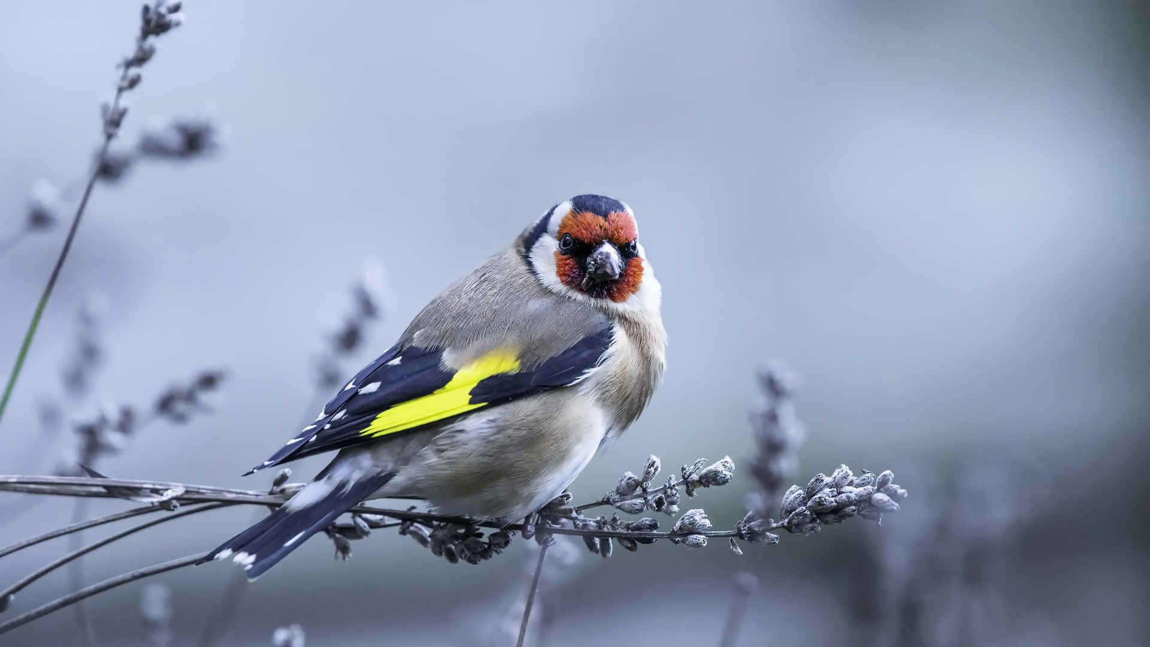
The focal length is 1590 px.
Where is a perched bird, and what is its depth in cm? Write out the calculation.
Position in the image: (489, 384)
Opposite edges: (202, 561), (647, 267)
Apparent span = √((647 - 202)² + (561 - 267)²) = 533 px
True span ≈ 12.7 cm
Depth = focal length × true span / apparent span = 1590 × 12.7 / 533 = 37.9 cm
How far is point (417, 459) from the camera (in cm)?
36.4
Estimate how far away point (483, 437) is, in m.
0.37
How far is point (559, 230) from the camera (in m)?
0.42
